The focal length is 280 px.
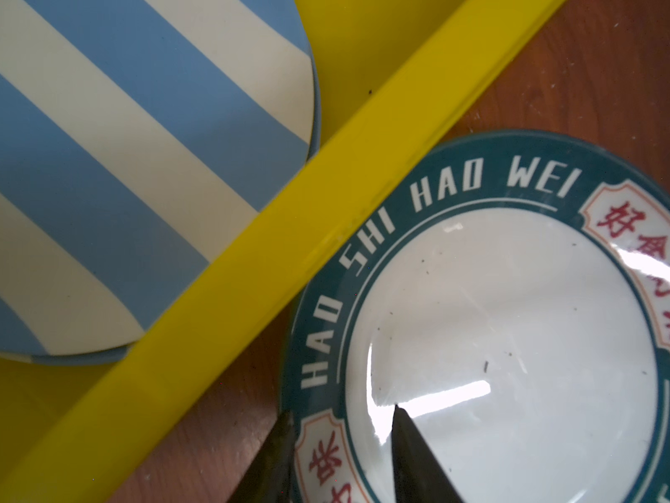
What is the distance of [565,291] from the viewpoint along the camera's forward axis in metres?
0.133

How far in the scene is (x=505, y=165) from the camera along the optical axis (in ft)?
0.422

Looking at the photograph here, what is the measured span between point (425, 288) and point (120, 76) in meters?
0.164

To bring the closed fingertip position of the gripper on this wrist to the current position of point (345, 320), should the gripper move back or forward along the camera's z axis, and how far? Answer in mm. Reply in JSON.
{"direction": "forward", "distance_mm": 32}

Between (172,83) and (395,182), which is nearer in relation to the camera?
(395,182)

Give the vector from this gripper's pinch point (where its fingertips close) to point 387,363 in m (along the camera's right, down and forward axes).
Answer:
(0.022, -0.005, 0.036)

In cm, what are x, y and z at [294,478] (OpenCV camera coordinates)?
(-1.6, 8.4, 11.0)

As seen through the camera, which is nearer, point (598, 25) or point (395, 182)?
point (395, 182)

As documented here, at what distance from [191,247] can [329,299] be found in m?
0.063

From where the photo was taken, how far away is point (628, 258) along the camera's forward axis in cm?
13.2

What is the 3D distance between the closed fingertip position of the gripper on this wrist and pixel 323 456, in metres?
0.037

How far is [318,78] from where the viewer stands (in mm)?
148

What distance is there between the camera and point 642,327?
0.130 m

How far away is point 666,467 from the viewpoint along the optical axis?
0.118 metres

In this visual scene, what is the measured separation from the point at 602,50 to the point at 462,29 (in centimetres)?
19.7

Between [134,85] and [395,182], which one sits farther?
[134,85]

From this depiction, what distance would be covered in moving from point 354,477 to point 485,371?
7.4 cm

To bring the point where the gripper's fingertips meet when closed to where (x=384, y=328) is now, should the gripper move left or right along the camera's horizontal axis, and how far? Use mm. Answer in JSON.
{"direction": "right", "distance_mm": 20}

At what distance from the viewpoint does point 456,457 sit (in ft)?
0.403

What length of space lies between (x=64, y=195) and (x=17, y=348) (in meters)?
0.060

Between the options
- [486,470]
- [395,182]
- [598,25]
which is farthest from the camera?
[598,25]

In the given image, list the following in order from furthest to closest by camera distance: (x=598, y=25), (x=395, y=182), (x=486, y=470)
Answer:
1. (x=598, y=25)
2. (x=486, y=470)
3. (x=395, y=182)

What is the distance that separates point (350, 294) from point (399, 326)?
0.093ft

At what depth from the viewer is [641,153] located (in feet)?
0.550

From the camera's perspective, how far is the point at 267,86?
133mm

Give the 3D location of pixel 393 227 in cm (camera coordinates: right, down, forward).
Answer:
(2.6, -1.0, 12.5)

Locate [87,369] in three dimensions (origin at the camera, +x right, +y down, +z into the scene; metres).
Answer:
(-0.111, 0.050, 0.129)
